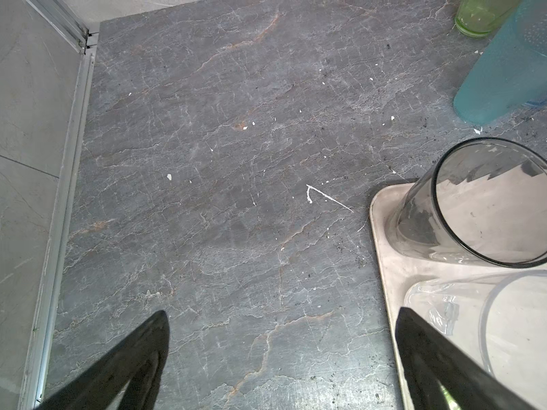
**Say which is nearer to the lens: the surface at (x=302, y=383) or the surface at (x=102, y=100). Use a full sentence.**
In this photo, of the surface at (x=302, y=383) and the surface at (x=102, y=100), the one closer to the camera is the surface at (x=302, y=383).

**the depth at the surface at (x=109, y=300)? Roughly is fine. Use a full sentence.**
The z-distance from the camera to the surface at (x=109, y=300) is 313 millimeters.

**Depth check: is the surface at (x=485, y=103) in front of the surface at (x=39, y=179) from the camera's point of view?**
yep

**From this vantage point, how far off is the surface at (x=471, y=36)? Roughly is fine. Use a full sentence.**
Relative to the camera, the surface at (x=471, y=36) sits at a depth of 332 millimeters.

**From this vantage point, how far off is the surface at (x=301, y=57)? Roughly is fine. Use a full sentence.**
The surface at (x=301, y=57) has a depth from the camera of 363 millimeters.

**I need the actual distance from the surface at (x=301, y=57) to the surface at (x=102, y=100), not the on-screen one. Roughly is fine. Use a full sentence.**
The distance separating the surface at (x=301, y=57) and the surface at (x=102, y=100) is roughly 341 millimeters.

